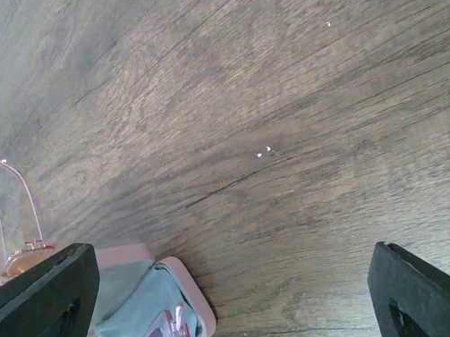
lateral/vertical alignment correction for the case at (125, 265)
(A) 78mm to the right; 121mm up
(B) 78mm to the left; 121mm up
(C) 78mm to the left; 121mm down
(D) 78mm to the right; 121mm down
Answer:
C
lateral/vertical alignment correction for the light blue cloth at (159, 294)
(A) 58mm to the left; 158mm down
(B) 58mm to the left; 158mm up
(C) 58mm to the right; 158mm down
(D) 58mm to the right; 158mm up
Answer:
A
